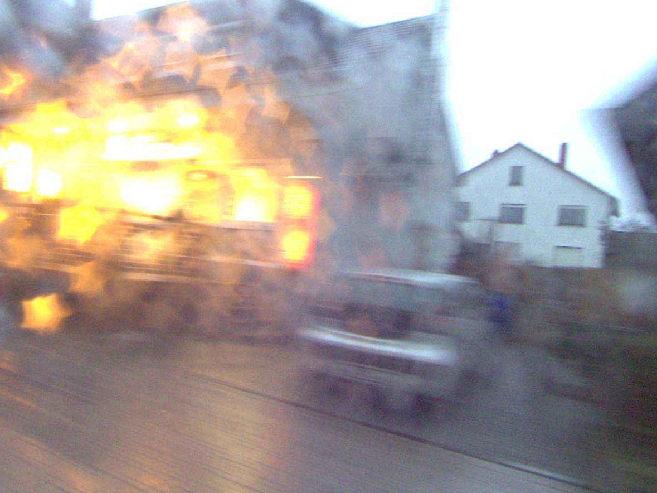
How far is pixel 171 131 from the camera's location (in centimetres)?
1153

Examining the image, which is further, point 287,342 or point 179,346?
point 287,342

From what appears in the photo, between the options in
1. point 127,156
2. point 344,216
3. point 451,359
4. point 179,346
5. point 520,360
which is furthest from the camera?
point 127,156

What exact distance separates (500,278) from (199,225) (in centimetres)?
1112

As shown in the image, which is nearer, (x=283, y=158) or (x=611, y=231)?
(x=283, y=158)

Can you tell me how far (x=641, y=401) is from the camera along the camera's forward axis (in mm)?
4064

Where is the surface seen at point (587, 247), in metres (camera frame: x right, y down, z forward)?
(17.58, 0.12, 38.72)

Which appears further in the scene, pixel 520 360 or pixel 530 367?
pixel 520 360

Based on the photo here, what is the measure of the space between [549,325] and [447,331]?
5650 mm

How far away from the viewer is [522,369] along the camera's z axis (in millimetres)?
9040

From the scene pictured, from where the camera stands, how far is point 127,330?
8.60 metres

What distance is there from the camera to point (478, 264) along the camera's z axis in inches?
628

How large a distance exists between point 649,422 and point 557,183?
38.9m

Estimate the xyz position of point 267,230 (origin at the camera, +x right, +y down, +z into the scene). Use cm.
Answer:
(-114, -29, 1020)

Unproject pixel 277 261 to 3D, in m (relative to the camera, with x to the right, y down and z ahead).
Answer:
(-0.94, 0.27, 10.00)

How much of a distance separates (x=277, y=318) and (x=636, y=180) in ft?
20.5

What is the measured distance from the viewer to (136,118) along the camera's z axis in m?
10.9

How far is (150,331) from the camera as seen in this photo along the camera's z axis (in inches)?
356

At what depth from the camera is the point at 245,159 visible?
10.6m

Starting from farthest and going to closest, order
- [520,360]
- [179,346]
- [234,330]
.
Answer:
1. [520,360]
2. [234,330]
3. [179,346]

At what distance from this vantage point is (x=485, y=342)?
699 cm

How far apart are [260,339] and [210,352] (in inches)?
37.9

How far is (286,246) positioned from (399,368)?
15.5ft
